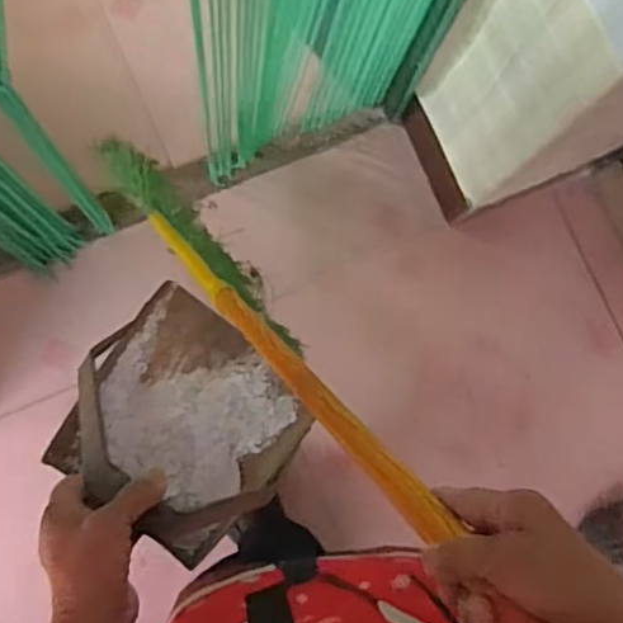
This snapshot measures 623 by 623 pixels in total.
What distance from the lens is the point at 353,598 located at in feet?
2.384

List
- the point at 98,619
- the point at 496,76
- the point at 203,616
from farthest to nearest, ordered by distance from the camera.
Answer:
the point at 496,76 → the point at 203,616 → the point at 98,619

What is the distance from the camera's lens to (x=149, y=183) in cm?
95.4

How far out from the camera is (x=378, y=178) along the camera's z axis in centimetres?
129.2

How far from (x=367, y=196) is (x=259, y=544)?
1.975 feet

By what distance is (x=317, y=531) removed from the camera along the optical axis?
1184mm

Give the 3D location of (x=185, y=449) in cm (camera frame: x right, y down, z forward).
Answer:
(-16.3, 17.9, 97.5)

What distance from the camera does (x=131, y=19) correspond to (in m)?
1.255

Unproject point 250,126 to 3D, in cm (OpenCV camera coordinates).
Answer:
(-8.9, -27.1, 109.0)

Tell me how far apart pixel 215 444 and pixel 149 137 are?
0.538 metres

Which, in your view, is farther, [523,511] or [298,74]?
[298,74]

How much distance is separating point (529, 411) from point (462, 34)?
2.019ft

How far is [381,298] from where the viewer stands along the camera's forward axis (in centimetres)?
127.5

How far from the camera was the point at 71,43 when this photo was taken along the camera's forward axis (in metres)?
1.188

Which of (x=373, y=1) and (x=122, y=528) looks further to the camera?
(x=373, y=1)

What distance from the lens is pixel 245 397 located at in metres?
1.008

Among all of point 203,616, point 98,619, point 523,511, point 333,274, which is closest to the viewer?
point 523,511

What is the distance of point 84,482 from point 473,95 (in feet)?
2.475

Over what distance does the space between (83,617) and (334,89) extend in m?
0.877

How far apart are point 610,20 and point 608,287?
2.209ft

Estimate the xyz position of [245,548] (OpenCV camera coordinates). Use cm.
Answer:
(-9.8, 35.4, 112.2)

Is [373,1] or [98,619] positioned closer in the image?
[98,619]

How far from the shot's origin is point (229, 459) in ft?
3.255
